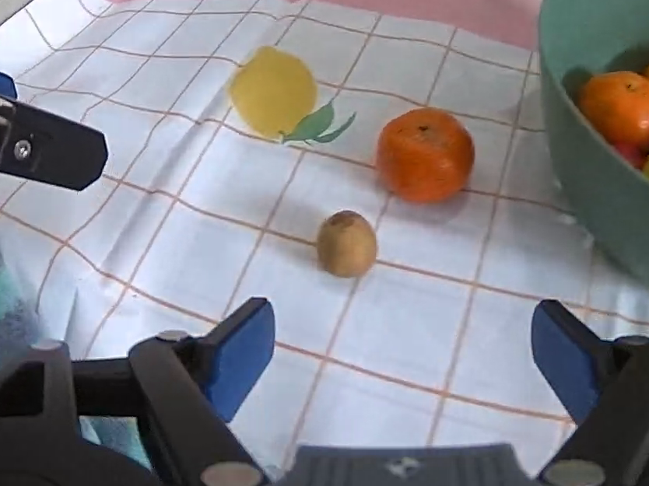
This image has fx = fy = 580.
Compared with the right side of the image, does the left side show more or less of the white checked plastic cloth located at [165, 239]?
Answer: more
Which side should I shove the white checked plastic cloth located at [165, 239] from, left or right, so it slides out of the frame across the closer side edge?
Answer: right
